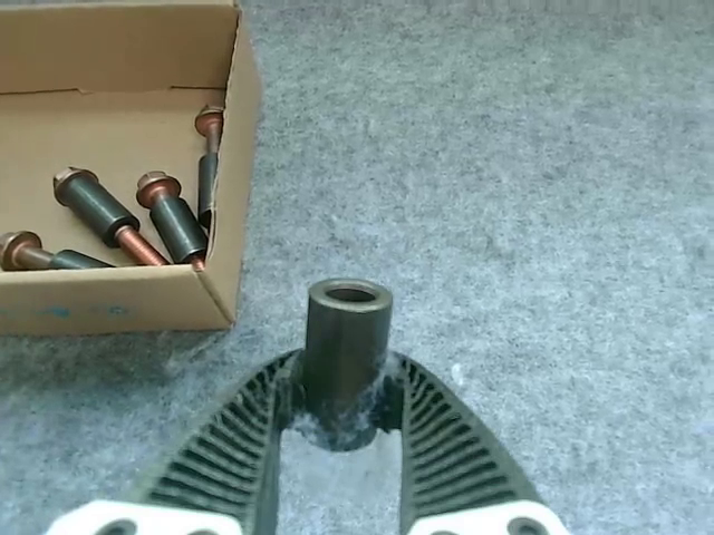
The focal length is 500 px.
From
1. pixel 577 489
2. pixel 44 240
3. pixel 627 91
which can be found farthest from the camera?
pixel 627 91

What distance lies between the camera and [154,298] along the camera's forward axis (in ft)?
0.620

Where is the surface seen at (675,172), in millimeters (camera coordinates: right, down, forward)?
(155, -48, 256)

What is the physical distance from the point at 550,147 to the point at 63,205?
24.9 centimetres

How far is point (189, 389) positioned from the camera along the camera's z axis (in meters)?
0.206

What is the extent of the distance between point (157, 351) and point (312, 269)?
0.075 m

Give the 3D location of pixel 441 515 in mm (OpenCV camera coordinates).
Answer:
(11, 38, 78)

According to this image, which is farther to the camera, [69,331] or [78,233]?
[78,233]

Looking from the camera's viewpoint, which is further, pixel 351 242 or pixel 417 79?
pixel 417 79

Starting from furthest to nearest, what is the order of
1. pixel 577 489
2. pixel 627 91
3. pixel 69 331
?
pixel 627 91
pixel 69 331
pixel 577 489

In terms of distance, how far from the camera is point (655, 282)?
226mm

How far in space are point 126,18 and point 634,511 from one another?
30.8cm

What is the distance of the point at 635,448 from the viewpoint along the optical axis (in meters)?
0.193

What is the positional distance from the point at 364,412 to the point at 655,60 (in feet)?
0.958

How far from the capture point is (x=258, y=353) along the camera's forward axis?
213 mm

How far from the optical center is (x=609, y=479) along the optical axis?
188 mm

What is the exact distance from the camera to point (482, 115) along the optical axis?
276 millimetres

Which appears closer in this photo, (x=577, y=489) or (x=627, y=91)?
(x=577, y=489)

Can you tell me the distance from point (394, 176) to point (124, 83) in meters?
0.161

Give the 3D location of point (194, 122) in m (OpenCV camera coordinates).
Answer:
(-0.095, -0.079, 0.275)

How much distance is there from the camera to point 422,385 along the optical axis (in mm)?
111

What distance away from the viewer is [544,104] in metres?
0.279

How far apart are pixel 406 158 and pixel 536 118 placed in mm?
76
